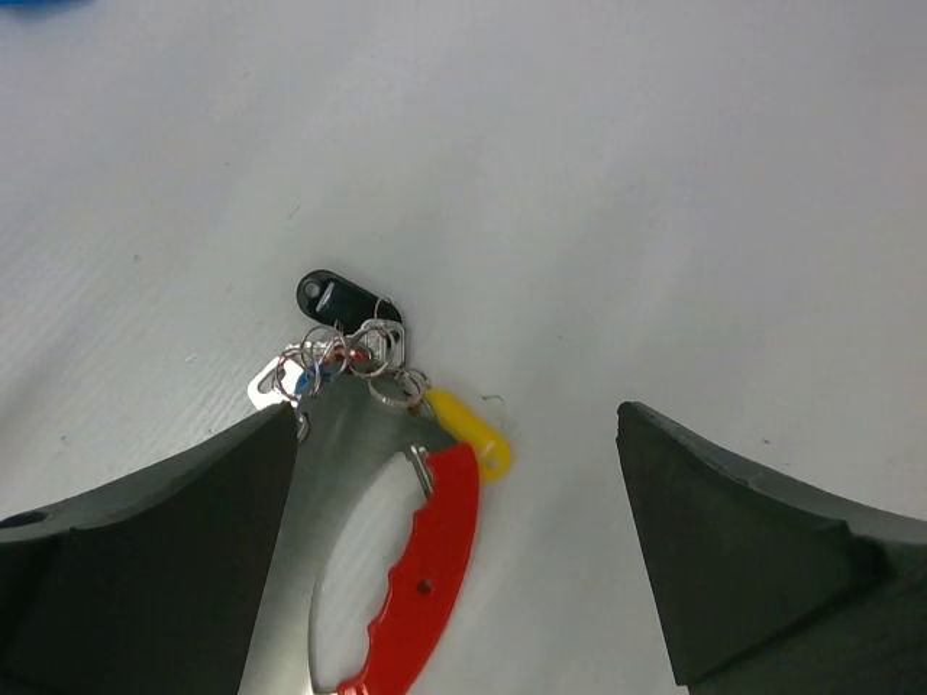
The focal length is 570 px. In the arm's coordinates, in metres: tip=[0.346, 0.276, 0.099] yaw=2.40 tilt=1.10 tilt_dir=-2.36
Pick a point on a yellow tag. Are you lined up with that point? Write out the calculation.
Yellow tag: pixel (468, 427)
Where the gripper would land if it went straight down: (438, 432)
Offset right in the image ≈ 0.012 m
Offset up in the image ≈ 0.002 m
Image right, in the arm's axes = (cos(yaw), sin(yaw)) = (cos(2.40), sin(2.40)) = (-0.737, 0.675)
Image up, in the arm's axes = (-sin(yaw), cos(yaw)) = (-0.675, -0.737)
Move = offset right · image right + offset up · image up = 0.012 · (-0.737, 0.675) + 0.002 · (-0.675, -0.737) = (-0.010, 0.007) m
Target = tip + move = (0.346, 0.276) + (-0.010, 0.007) = (0.336, 0.283) m
Length of the move = √((-0.010)² + 0.007²) = 0.012 m
Lined up (within 0.02 m)? 0.012 < 0.02, so yes
